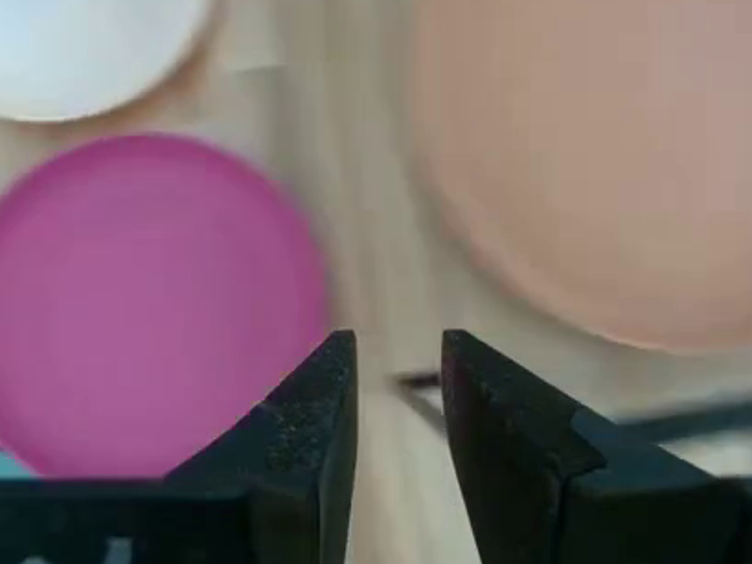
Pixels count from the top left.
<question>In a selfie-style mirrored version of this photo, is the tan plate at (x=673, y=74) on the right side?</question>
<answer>no</answer>
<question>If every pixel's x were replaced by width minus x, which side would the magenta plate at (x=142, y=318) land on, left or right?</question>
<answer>right</answer>
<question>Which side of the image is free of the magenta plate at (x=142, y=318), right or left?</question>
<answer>right</answer>
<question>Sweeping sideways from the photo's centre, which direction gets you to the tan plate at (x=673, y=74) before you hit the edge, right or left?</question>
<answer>right</answer>
